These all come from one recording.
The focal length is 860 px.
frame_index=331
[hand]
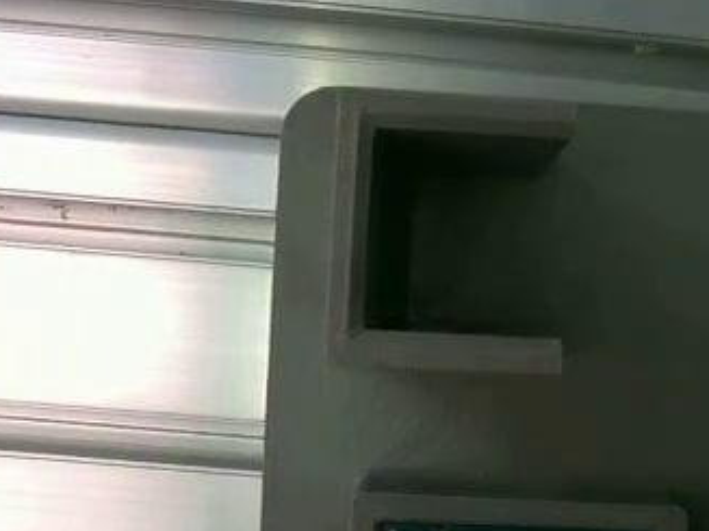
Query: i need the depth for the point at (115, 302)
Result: about 16.7 cm
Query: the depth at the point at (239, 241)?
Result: about 16.6 cm
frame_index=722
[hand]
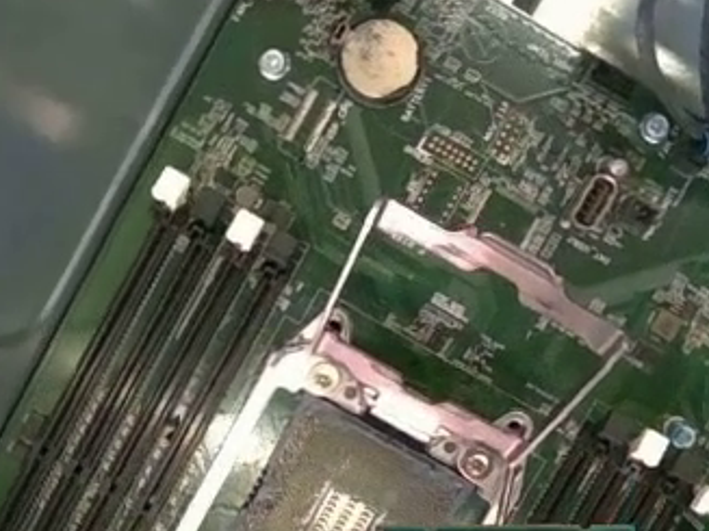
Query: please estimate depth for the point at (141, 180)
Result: about 23.6 cm
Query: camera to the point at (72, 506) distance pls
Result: about 23.6 cm
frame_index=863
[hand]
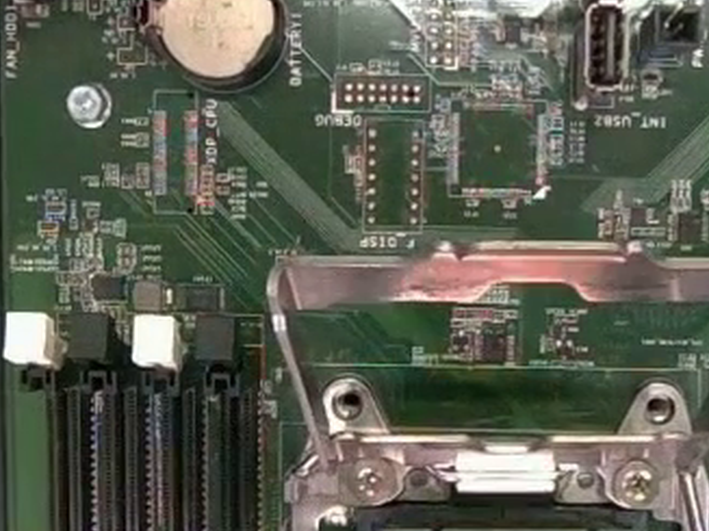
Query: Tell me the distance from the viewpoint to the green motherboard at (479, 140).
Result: about 15.4 cm
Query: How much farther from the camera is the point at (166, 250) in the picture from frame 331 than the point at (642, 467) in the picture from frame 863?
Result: 2.2 cm
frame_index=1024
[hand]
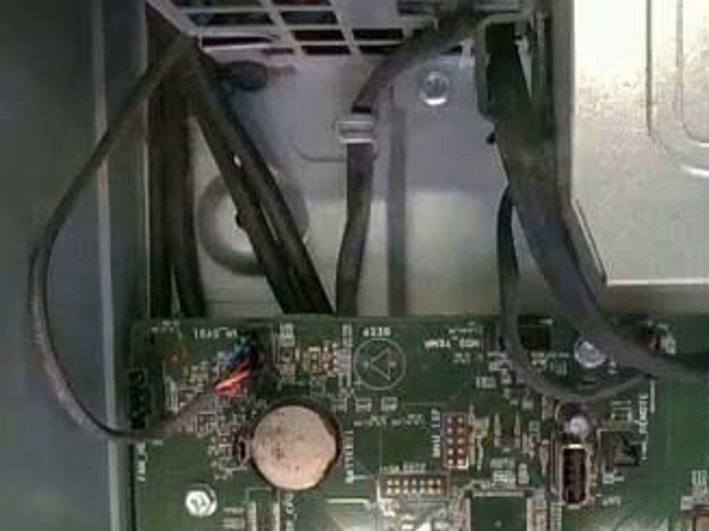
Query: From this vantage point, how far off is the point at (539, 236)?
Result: about 13.3 cm
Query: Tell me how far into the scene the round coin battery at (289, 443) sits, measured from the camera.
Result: about 20.4 cm
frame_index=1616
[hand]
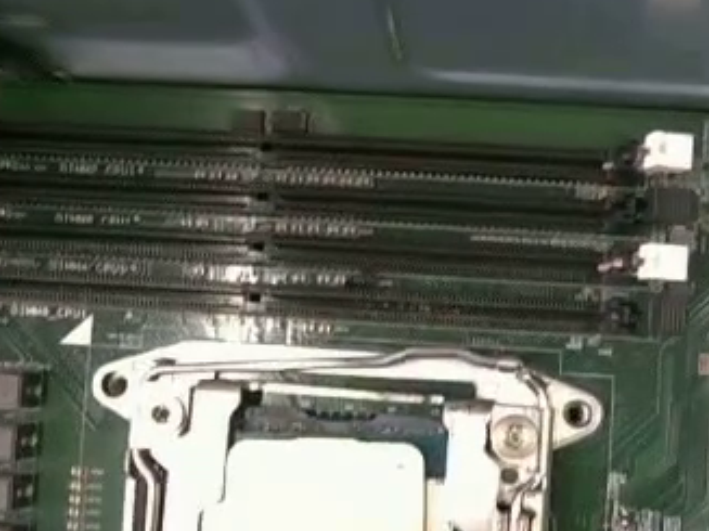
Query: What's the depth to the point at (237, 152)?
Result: about 18.5 cm
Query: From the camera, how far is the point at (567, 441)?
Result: about 16.7 cm
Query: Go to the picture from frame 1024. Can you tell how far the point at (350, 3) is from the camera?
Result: about 17.0 cm
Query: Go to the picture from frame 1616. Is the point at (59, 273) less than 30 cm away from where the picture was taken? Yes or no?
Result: yes
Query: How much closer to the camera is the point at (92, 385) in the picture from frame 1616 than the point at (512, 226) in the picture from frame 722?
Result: 4.4 cm
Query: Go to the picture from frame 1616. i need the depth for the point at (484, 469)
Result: about 16.3 cm
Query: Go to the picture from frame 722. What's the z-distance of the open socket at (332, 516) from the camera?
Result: about 23.1 cm
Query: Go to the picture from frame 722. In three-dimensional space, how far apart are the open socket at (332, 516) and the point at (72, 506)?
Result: about 7.0 cm
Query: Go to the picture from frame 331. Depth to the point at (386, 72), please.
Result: about 16.4 cm
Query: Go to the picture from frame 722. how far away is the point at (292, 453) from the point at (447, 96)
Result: about 10.4 cm
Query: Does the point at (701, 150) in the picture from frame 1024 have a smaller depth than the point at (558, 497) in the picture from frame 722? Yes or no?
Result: yes
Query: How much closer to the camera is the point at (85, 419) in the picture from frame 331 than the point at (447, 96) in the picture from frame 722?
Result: 6.3 cm
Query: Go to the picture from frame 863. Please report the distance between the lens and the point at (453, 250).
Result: about 15.1 cm
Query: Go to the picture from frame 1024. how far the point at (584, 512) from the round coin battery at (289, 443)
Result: about 7.4 cm
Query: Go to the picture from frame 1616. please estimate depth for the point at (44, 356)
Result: about 18.7 cm
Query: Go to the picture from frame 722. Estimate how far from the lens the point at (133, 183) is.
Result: about 23.6 cm
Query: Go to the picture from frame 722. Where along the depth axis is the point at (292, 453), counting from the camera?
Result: about 23.0 cm
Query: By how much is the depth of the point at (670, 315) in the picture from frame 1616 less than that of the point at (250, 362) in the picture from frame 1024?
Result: 4.0 cm
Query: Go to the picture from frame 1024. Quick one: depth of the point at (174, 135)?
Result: about 22.7 cm
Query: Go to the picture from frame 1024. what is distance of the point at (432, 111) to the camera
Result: about 22.0 cm
